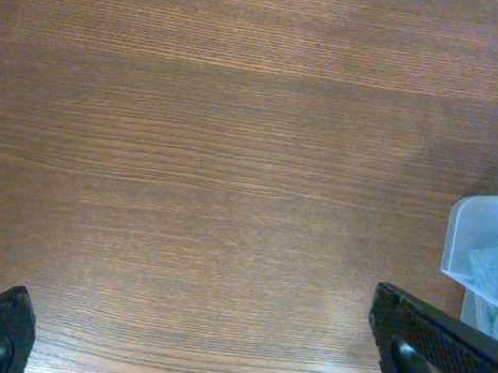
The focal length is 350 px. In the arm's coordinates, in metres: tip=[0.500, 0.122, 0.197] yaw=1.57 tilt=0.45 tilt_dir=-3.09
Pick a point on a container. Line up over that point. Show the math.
Container: pixel (496, 243)
Where the gripper would land: (209, 219)
Gap right in the image ≈ 0.249 m
Gap up in the image ≈ -0.018 m
Image right, in the arm's axes = (cos(yaw), sin(yaw)) = (cos(1.57), sin(1.57)) = (0.001, 1.000)
Image up, in the arm's axes = (-sin(yaw), cos(yaw)) = (-1.000, 0.001)
Move = gap right × image right + gap up × image up = 0.249 × (0.001, 1.000) + (-0.018) × (-1.000, 0.001) = (0.018, 0.249) m
New position = tip + move = (0.500, 0.122) + (0.018, 0.249) = (0.518, 0.371) m
Length of the move = √(0.018² + 0.249²) = 0.250 m
Lined up before the move (within 0.02 m)? 0.250 ≥ 0.02, so no
